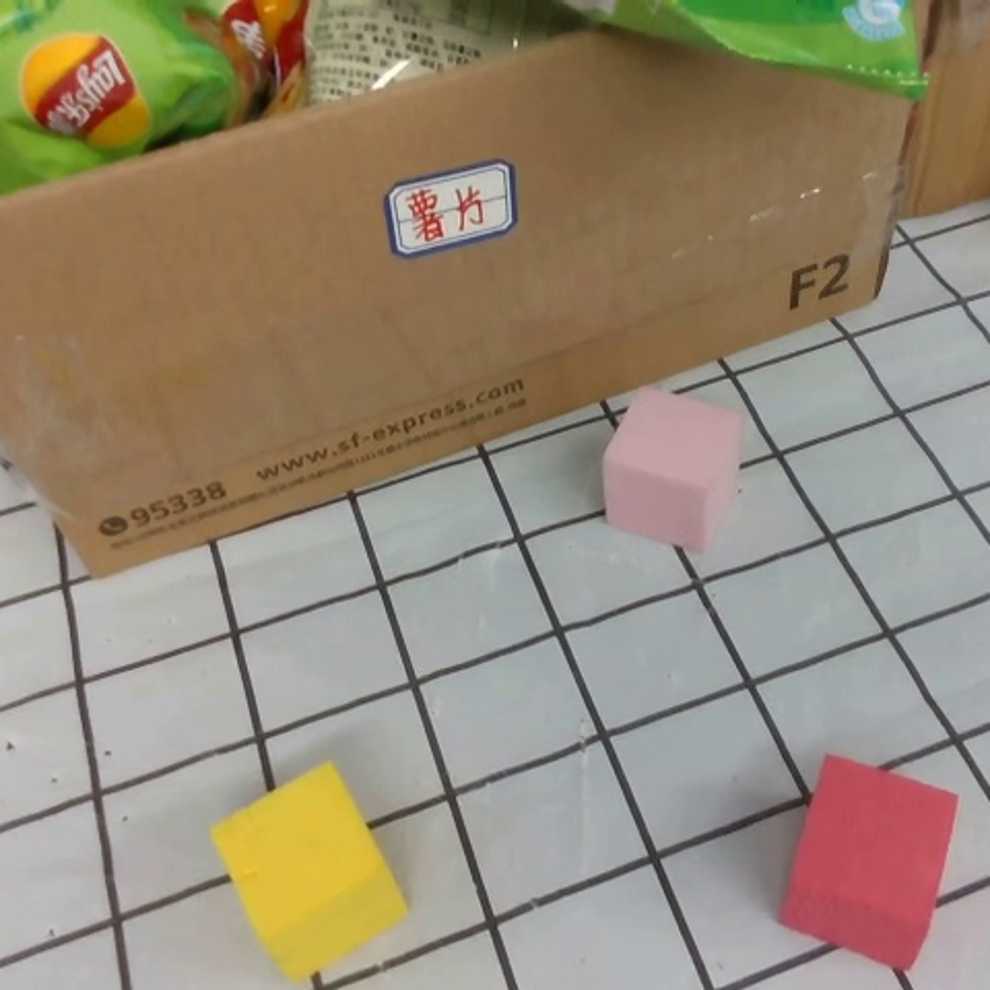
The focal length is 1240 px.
Q1. Find the true width of the red foam cube. I need it in centimeters. Leave out the unit.
A1. 3.6

Q2. In this picture, how far from the camera is the red foam cube (centimeters)? Leave out the unit.
A2. 31.9

